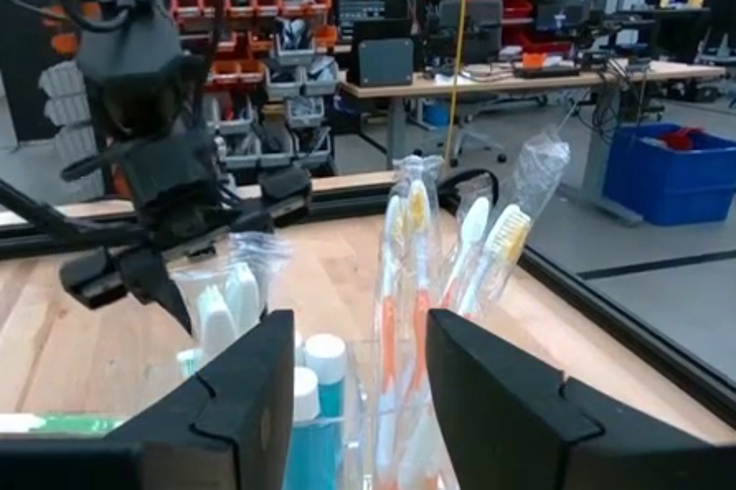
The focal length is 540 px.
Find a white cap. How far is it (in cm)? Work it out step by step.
Position in the image: (325, 345)
Endpoints: (325, 334), (325, 383)
Apparent span = 383 - 334 = 49 px
Physical span ≈ 2.9 cm
Distance from the camera = focal length × physical span / apparent span = 540 × 2.9 / 49 = 32.0 cm
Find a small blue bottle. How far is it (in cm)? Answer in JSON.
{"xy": [311, 474], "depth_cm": 29.5}
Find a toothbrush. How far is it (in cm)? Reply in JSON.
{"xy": [476, 221], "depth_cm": 33.2}
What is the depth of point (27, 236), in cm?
66.1
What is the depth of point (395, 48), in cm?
229.7
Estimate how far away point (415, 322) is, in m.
0.327
